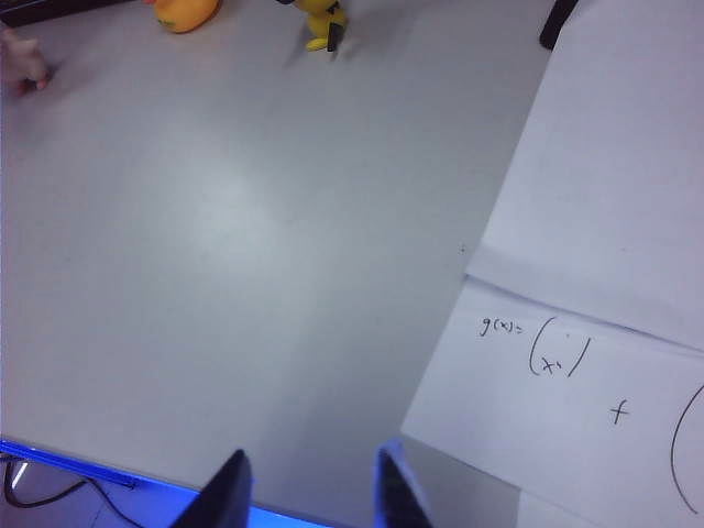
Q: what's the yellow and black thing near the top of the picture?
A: it looks like a small toy figure, only partly in view.
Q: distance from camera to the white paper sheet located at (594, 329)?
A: ~167 millimeters.
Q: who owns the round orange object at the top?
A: i can't tell who owns it from the photo.
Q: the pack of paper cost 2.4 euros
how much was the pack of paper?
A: it cost 2.4 euros.
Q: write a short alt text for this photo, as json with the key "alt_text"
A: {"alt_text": "a grey tabletop seen from above, with handwritten math on white paper at the right and a few small toy-like objects along the top edge"}
